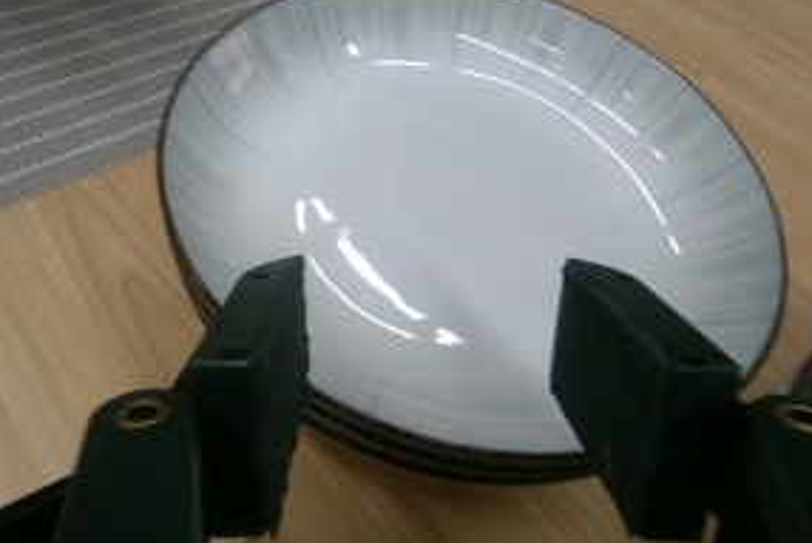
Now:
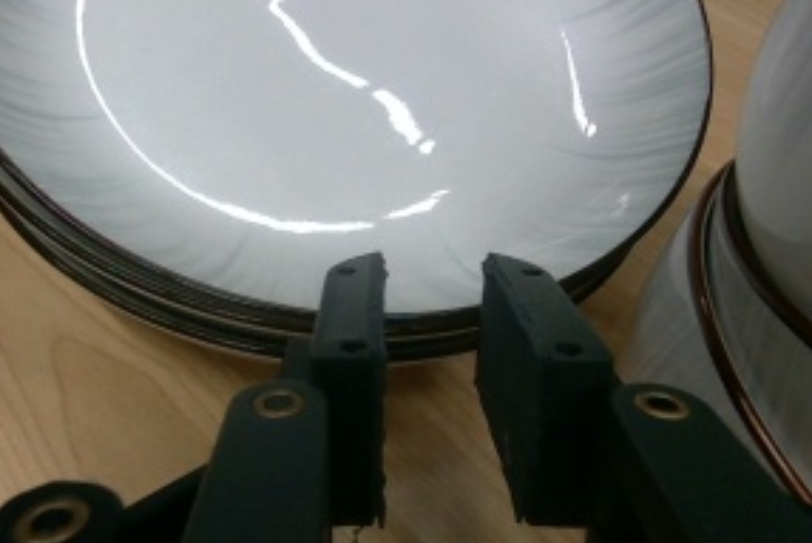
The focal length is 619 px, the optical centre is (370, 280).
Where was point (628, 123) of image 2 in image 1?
[726, 265]
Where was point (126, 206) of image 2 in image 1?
hidden
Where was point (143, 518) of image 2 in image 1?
on the gripper
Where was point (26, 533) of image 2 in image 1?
on the gripper
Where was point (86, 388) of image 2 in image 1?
hidden
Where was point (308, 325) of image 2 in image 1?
[452, 453]
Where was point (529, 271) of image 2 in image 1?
on the gripper
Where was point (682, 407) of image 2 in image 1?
on the gripper
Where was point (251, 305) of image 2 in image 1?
[408, 433]
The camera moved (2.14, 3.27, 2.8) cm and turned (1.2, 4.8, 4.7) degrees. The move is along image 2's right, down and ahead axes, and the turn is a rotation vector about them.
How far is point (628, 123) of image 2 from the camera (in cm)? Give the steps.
Same point in image 1: (726, 265)
Lens distortion: small
Corrected for the turn = (726, 265) rotated by (-1.2, -4.8, -4.7) degrees = (658, 253)
Parallax in y = 253 − 123 = 130 px
Pixels from centre = 253 − 280 = -27 px
Depth = (focal length × move down − pixels from centre × move ahead) ÷ parallax = (619 × 3.27 − (-27) × 2.8) ÷ 130 = (2024.13 − (-75.6)) ÷ 130 = 2099.73 ÷ 130 = 16.2 cm
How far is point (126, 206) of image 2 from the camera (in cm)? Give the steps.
Same point in image 1: hidden, so can't triangulate
Depth by eye ≈ 12.9 cm
